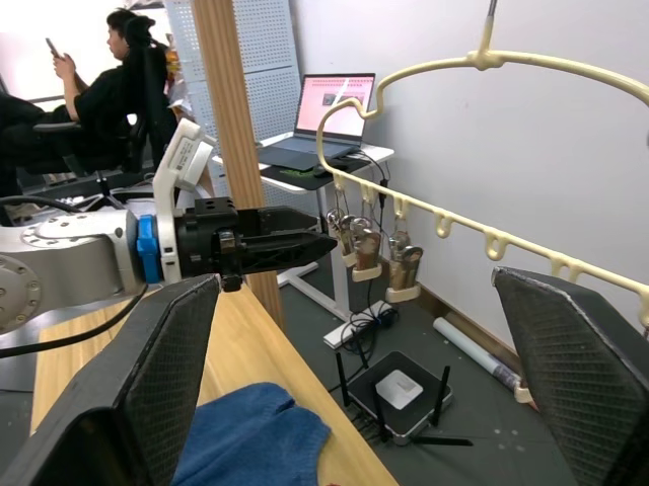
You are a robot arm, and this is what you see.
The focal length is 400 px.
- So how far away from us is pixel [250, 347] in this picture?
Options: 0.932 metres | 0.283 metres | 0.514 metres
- 0.514 metres
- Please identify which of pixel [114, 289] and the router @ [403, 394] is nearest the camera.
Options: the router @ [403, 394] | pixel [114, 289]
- pixel [114, 289]
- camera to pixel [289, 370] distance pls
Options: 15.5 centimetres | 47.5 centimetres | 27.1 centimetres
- 47.5 centimetres
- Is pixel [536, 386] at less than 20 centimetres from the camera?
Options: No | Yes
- Yes
